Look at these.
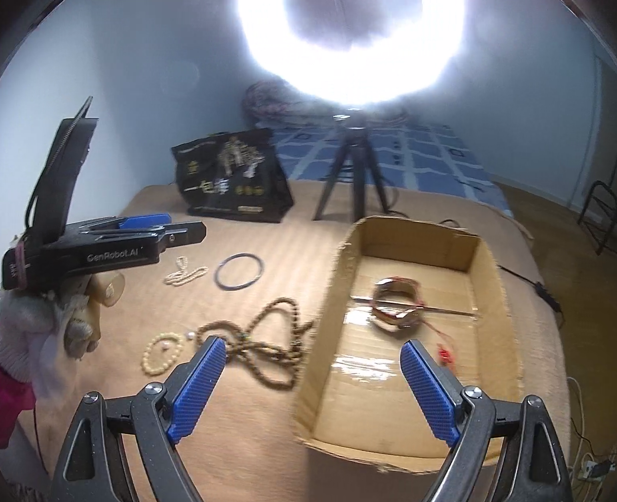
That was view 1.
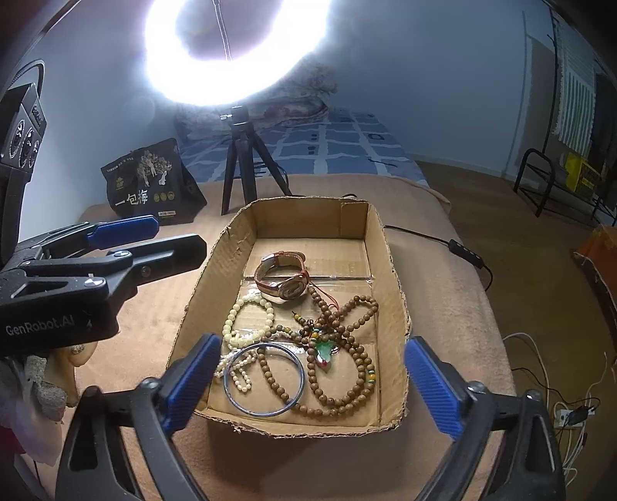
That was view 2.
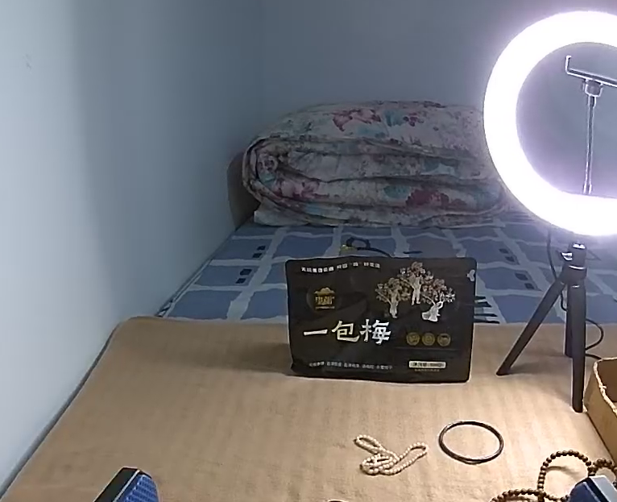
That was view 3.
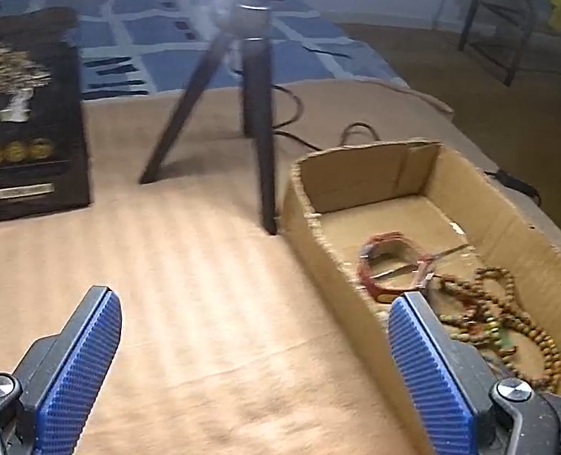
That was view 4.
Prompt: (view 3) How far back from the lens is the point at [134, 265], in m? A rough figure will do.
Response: 0.83 m.

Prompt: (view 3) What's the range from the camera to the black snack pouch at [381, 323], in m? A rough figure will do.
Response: 0.63 m.

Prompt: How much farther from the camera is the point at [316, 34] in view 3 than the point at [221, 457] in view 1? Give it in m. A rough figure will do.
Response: 1.41 m.

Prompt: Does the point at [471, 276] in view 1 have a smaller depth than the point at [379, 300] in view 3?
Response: Yes.

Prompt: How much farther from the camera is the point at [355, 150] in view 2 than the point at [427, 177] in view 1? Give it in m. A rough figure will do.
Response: 0.10 m.

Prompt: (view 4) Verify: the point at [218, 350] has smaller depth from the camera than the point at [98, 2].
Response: Yes.

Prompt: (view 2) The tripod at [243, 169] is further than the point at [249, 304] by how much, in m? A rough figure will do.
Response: 0.05 m.

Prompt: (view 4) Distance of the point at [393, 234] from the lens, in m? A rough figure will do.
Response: 0.37 m.

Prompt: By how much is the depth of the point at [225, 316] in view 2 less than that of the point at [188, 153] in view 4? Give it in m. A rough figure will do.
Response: 0.21 m.

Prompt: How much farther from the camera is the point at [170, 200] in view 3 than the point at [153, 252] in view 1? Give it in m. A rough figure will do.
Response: 0.83 m.

